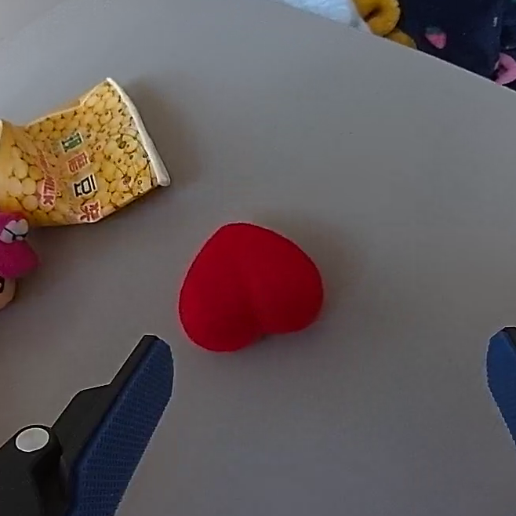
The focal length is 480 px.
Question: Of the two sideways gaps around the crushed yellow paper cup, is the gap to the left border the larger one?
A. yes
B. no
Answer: B

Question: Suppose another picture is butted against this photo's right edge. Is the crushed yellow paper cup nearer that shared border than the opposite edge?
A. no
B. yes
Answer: A

